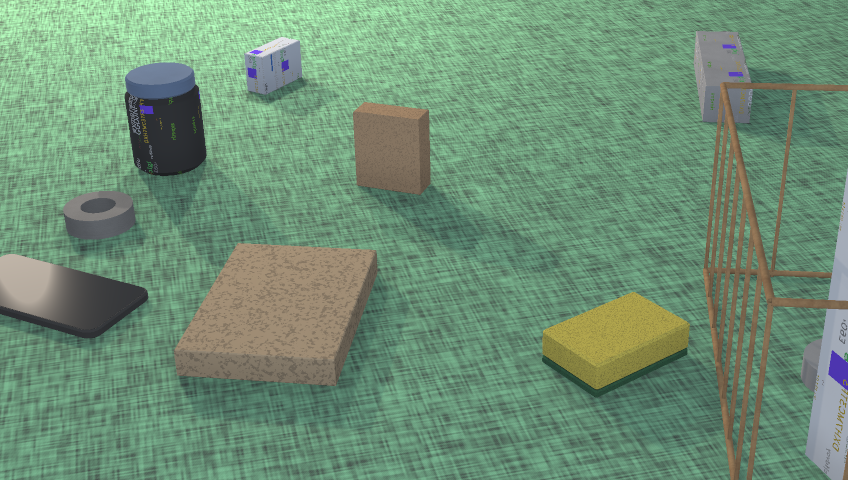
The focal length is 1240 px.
> Which sits further from the lens, the box seen at column 273, row 65 or the phone seen at column 64, row 296? Tell me briefly.
The box lies farther out.
> What is the distance between the camera and the jar seen at column 165, row 118, in inches? Tell me briefly.
The jar seen at column 165, row 118 sits about 47.5 inches away.
> For this image, determine the depth of pixel column 434, row 399. I need it in inches. Tell me briefly.
Around 35.0 inches.
> distance from the jar seen at column 165, row 118 to the box seen at column 273, row 65, in inches? Tell me briefly.
Approximately 9.9 inches.
> Guess how far pixel column 266, row 184 is from the lens. I need it in inches. Tell me briefly.
Roughly 47.9 inches from the viewpoint.
